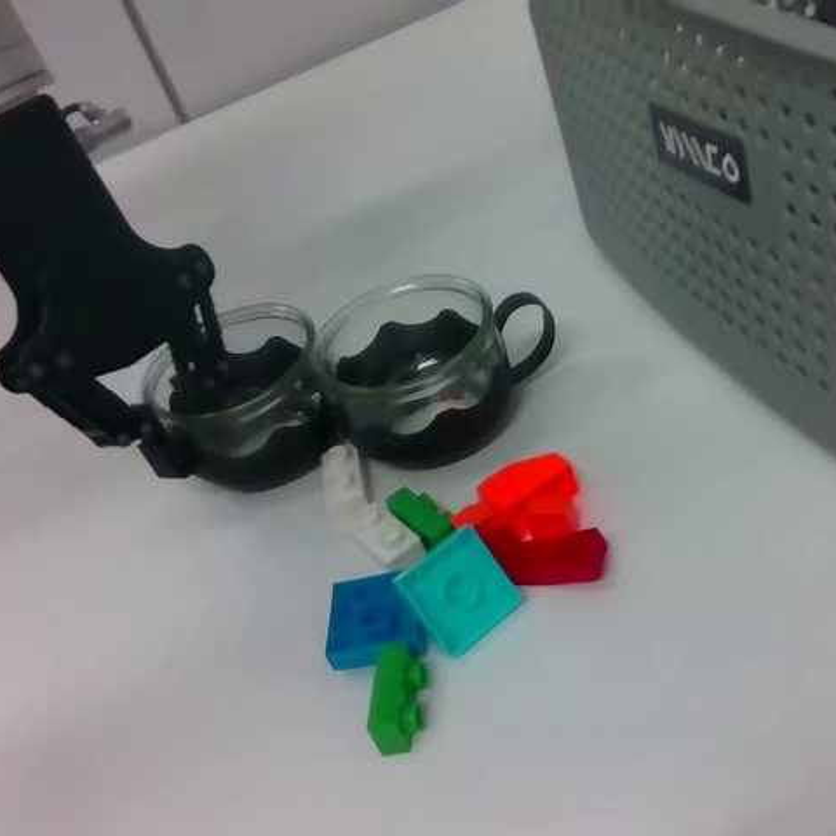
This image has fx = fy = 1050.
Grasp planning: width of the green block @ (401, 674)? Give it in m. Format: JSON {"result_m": 0.016}
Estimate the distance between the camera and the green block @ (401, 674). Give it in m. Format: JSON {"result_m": 0.341}
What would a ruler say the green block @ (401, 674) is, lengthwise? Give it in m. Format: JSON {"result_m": 0.035}
